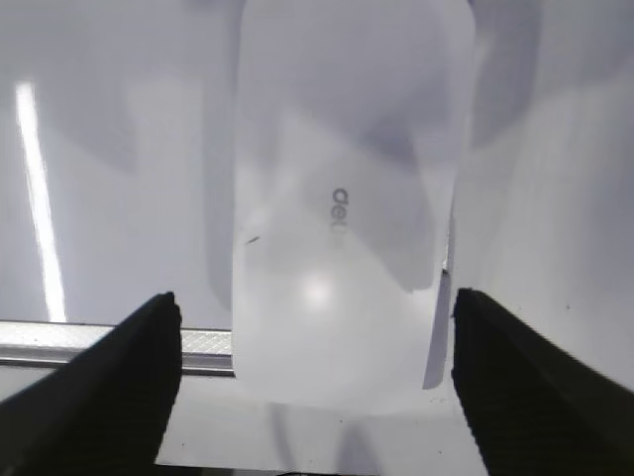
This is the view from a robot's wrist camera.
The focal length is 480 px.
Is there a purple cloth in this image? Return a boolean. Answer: false
Can you see the white eraser? Return a boolean. Answer: true
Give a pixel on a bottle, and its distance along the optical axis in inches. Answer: I'd need a view that shows the bottle, and this one doesn't.
